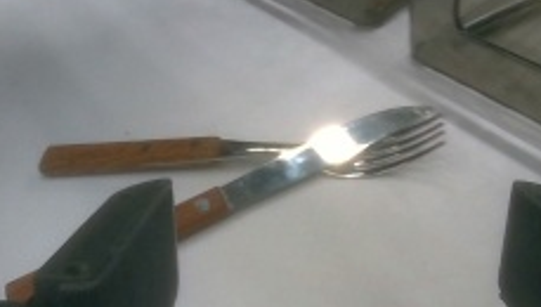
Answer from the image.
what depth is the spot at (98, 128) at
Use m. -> The camera's distance to the spot at (98, 128) comes out to 0.293 meters.
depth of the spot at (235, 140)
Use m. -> Along the camera's viewing axis, the spot at (235, 140) is 0.266 meters out.
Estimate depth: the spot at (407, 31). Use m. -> Relative to the camera, the spot at (407, 31) sits at a depth of 0.299 meters.
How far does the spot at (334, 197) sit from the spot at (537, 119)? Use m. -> distance from the spot at (537, 119) to the spot at (334, 197) is roughly 0.100 meters
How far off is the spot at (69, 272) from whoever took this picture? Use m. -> The picture puts the spot at (69, 272) at a depth of 0.068 meters.
